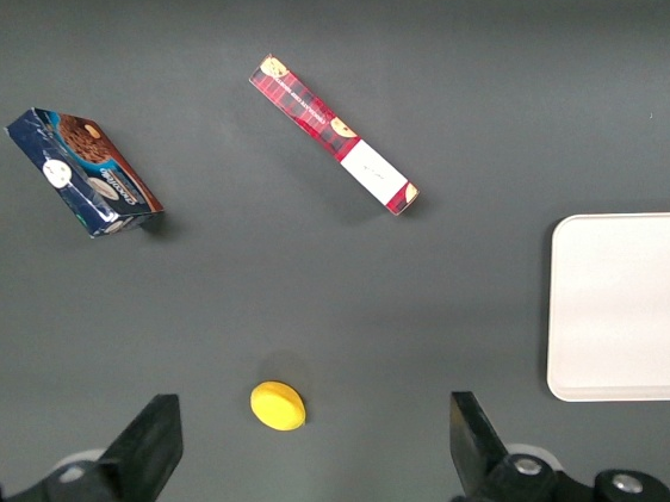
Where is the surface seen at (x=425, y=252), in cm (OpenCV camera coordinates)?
(12.2, 0.2, 62.6)

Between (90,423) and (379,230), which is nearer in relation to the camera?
(379,230)

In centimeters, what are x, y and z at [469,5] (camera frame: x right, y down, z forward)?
(16.9, -30.9, 57.2)

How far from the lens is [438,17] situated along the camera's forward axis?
1.890ft

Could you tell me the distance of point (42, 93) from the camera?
617mm

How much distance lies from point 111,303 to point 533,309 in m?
0.591

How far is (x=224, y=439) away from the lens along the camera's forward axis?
68.9cm

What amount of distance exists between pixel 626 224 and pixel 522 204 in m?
0.140

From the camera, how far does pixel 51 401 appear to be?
2.277ft

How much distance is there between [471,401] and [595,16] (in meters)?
0.617

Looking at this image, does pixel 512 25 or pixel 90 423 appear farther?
pixel 90 423

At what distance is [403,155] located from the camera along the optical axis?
60.6cm

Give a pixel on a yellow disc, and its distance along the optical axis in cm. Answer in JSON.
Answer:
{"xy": [279, 404], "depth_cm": 63.6}

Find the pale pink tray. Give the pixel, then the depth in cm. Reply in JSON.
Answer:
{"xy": [640, 304], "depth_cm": 61.9}

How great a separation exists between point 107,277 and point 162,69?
0.294m

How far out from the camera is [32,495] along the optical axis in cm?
10.5

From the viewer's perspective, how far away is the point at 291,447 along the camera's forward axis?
0.686 meters

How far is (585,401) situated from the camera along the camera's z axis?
0.646m

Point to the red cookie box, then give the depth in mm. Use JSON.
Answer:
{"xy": [333, 135], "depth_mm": 525}

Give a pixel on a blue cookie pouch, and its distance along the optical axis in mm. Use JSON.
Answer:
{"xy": [84, 171], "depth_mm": 507}

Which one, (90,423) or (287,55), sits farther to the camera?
(90,423)
